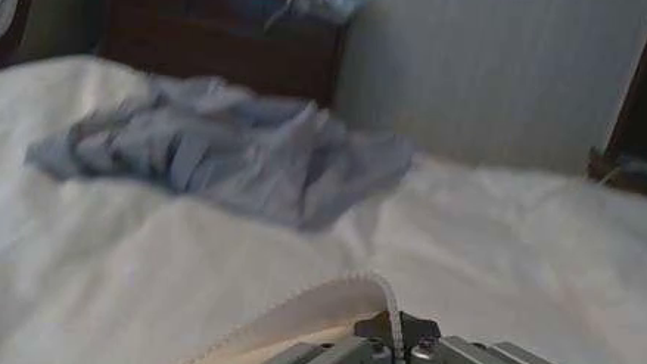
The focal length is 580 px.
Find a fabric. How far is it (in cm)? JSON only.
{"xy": [273, 159], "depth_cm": 85.3}
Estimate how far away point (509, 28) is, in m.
3.10
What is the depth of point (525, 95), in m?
3.21
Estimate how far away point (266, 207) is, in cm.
78.5
